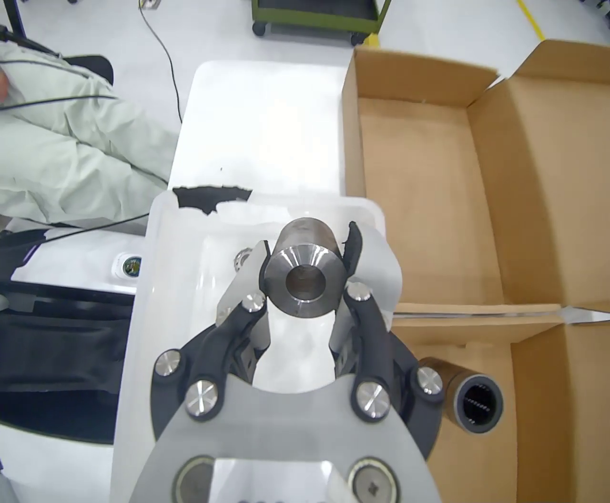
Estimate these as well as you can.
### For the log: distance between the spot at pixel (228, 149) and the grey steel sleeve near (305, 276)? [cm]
27.1

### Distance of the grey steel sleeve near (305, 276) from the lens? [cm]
10.3

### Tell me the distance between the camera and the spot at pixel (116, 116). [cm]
44.7

